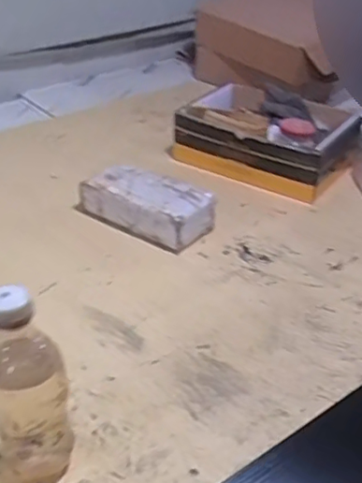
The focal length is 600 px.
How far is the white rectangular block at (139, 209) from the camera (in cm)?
98.8
